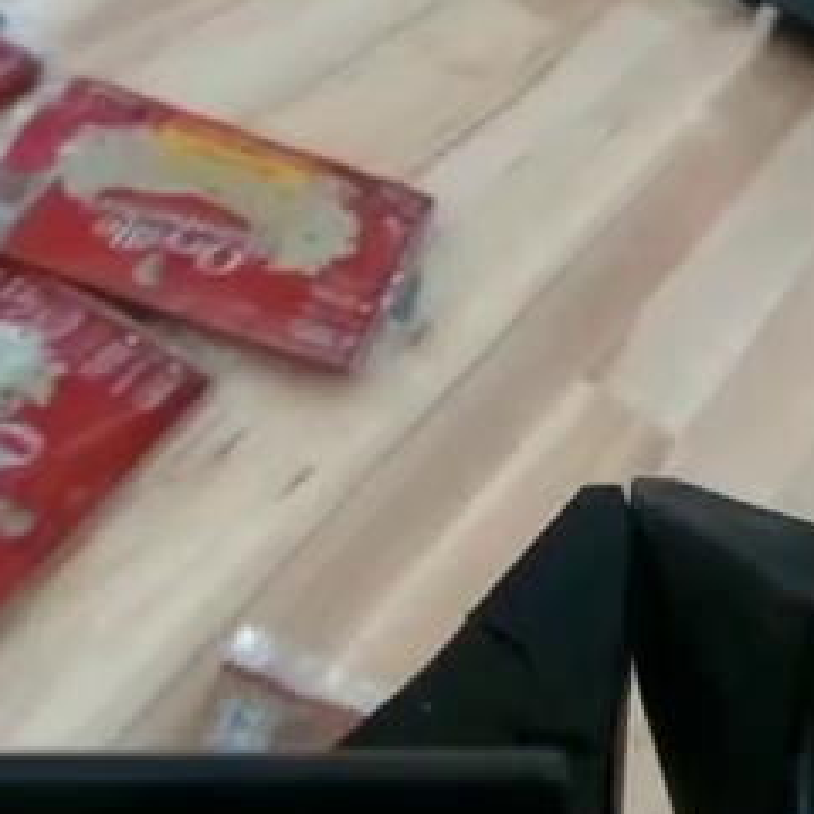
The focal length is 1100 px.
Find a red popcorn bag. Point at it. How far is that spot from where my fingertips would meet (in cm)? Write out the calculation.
Where the fingertips would meet: at (623, 534), depth ≈ 11.0 cm
Red popcorn bag: at (222, 228), depth ≈ 42.3 cm
Ahead = object depth - fingertip depth = 42.3 - 11.0 = 31.3 cm
Right of the fingertips ≈ -12.6 cm
Down from the fingertips ≈ -6.3 cm
Total distance = sqrt(ahead^2 + right^2 + down^2) = sqrt(31.3^2 + (-12.6)^2 + (-6.3)^2) = 34.3 cm
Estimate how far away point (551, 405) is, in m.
0.428
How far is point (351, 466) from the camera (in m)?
0.390
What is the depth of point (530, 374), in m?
0.435
